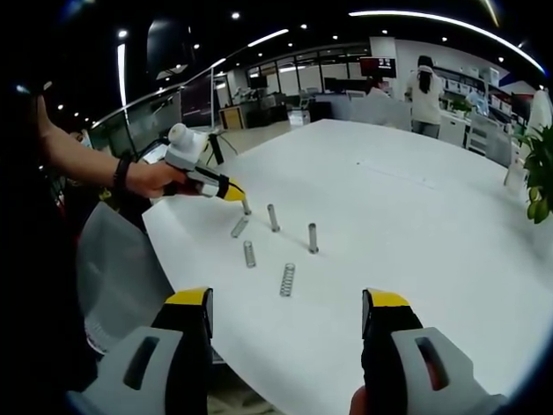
Query: Estimate the camera's range to the spot at pixel 176,282.
Result: ~29.5 cm
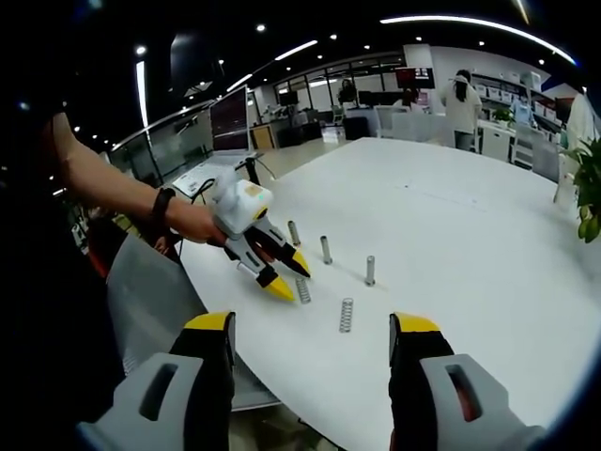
Query: Estimate the camera's range to the spot at pixel 317,118.
Result: ~498.6 cm
